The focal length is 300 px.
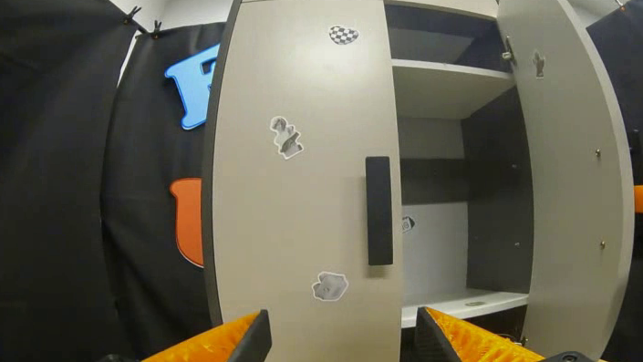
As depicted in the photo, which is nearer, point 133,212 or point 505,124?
point 505,124

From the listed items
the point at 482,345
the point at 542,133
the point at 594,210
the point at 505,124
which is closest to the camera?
the point at 482,345

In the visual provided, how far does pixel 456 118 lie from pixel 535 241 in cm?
39.0

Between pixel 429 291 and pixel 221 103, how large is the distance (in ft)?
2.084

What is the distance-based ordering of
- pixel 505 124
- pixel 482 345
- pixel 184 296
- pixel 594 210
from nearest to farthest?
pixel 482 345, pixel 594 210, pixel 505 124, pixel 184 296

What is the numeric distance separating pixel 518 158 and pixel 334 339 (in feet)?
1.496

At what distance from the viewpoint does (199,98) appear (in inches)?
34.10

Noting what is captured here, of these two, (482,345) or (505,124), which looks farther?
(505,124)

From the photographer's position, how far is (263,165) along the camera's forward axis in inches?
14.38

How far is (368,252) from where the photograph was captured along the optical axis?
323 millimetres

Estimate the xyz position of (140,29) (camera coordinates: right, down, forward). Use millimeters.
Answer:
(-743, -683, 850)

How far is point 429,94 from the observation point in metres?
0.511

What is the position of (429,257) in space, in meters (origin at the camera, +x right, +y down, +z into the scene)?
(0.252, 0.207, 0.635)

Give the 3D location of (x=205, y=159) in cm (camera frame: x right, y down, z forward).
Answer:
(-15.4, -3.3, 36.4)

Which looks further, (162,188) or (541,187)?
(162,188)

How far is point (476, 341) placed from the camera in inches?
3.61

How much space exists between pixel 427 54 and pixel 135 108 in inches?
35.41

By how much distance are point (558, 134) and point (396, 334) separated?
0.405 meters

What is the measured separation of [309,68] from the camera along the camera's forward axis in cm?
38.3

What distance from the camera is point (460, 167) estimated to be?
648 mm

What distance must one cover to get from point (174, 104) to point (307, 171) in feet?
2.421

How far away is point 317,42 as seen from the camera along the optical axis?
39.1cm

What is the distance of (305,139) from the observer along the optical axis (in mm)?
370
